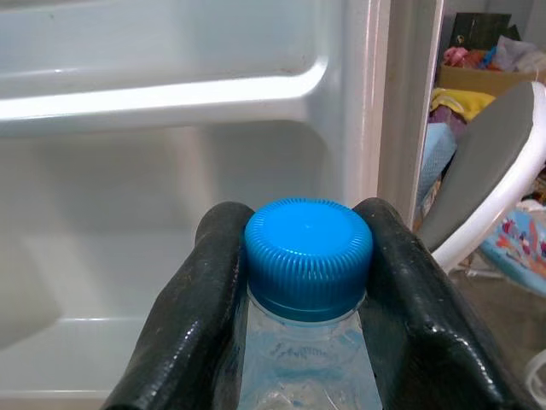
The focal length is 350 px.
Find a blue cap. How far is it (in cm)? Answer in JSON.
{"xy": [310, 247], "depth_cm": 7.4}
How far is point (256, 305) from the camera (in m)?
0.080
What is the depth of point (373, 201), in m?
0.100
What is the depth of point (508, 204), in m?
0.286
